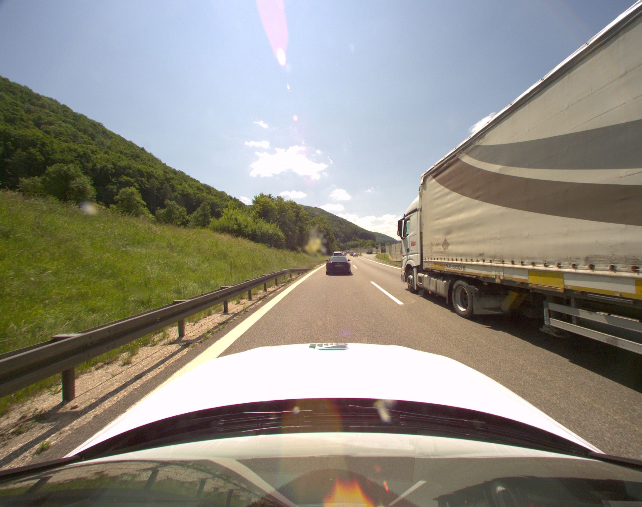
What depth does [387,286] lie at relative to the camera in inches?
442

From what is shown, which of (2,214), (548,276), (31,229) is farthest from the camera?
(2,214)

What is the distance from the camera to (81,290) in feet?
20.4

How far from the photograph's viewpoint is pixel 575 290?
3.07m

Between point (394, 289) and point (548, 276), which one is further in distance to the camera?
point (394, 289)

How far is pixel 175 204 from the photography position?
76.0 metres

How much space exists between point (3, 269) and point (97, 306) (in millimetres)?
2053

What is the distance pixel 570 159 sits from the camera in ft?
10.2

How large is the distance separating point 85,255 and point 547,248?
11508 millimetres

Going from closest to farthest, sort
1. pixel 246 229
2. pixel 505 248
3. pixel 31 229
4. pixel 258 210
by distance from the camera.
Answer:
pixel 505 248 → pixel 31 229 → pixel 246 229 → pixel 258 210

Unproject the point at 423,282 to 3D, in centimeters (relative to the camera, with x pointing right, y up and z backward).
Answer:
(329, -100, -809)

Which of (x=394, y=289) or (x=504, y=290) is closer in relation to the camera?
(x=504, y=290)

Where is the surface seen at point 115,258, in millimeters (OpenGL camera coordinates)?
(-7519, -218, -8603)

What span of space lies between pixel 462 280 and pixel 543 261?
2719 mm

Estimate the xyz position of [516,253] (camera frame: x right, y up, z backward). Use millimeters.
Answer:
(3183, -26, -4002)

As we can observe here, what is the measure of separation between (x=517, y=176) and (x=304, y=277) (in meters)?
13.3

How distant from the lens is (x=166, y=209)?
7537 cm

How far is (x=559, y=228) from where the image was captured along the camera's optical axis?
328cm

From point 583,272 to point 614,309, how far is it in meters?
0.85

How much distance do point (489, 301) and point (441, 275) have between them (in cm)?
255

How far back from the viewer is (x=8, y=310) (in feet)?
14.6

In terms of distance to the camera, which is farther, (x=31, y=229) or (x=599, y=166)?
(x=31, y=229)

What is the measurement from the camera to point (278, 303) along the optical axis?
7.55 meters
